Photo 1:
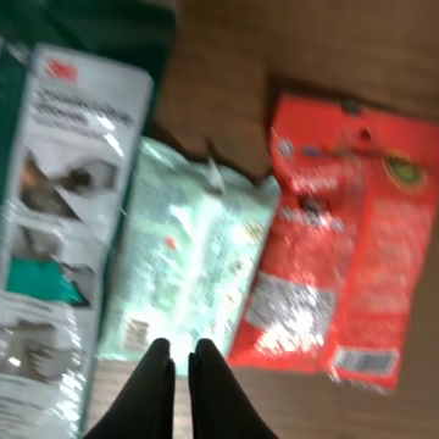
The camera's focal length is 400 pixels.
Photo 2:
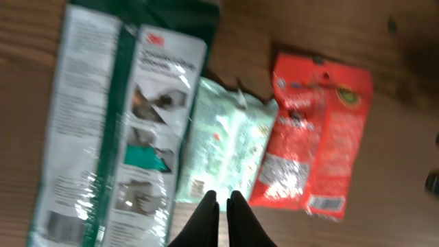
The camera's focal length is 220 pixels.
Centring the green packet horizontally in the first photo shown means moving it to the right.
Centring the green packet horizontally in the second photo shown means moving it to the right.
